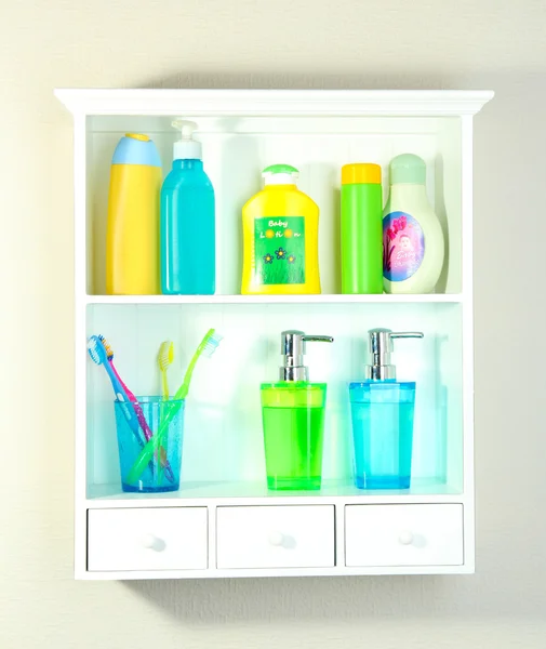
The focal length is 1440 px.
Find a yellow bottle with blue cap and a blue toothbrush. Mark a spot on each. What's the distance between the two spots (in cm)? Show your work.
Yellow bottle with blue cap: at (134, 217), depth ≈ 152.0 cm
Blue toothbrush: at (117, 387), depth ≈ 153.3 cm
Difference in the image plane ≈ 18.1 cm
Depth difference = 153.3 − 152.0 = 1.3 cm
Distance = √(difference in the image plane² + depth difference²) = √(18.1² + 1.3²) = 18.1 cm
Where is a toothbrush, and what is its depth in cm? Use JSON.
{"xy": [175, 407], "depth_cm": 151.7}
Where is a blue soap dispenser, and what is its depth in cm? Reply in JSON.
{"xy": [188, 220], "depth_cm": 151.7}
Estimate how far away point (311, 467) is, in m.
1.53
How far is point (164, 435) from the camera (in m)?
1.51
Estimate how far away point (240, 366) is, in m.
1.59
